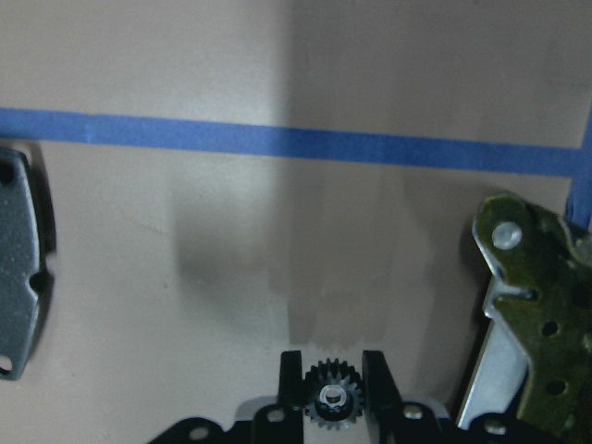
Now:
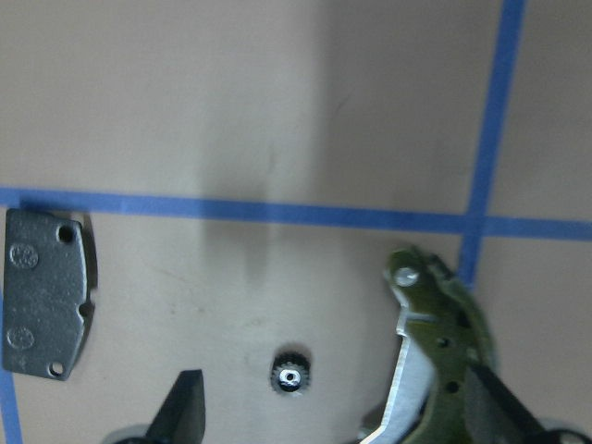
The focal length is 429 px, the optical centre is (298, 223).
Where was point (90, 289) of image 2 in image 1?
[45, 252]
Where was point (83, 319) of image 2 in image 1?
[37, 296]
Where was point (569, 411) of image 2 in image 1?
out of view
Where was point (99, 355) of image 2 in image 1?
[64, 348]
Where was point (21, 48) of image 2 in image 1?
out of view
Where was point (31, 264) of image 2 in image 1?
out of view
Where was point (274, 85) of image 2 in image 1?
out of view
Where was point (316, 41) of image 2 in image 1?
out of view
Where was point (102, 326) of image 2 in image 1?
[66, 307]
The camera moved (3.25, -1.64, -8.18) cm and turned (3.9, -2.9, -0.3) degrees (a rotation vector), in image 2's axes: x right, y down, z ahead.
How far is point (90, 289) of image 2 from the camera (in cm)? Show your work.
In image 1: (45, 252)
Lens distortion: small
Without the rotation = (45, 252) rotated by (-3.9, 2.9, 0.3) degrees = (72, 279)
Disparity in x = 72 - 90 = -18 px
Pixels from centre = 72 - 298 = -226 px
Depth = (focal length * move right - pixels from centre * move ahead) / disparity = (429 * 3.25 - (-226) * (-8.18)) / (-18) = (1394.25 - 1848.68) / (-18) = -454.43 / (-18) = 25.2 cm
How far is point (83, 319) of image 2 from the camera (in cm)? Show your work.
In image 1: (37, 296)
Lens distortion: small
Without the rotation = (37, 296) rotated by (-3.9, 2.9, 0.3) degrees = (62, 323)
Disparity in x = 62 - 83 = -21 px
Pixels from centre = 62 - 298 = -236 px
Depth = (focal length * move right - pixels from centre * move ahead) / disparity = (429 * 3.25 - (-236) * (-8.18)) / (-21) = (1394.25 - 1930.48) / (-21) = -536.23 / (-21) = 25.5 cm
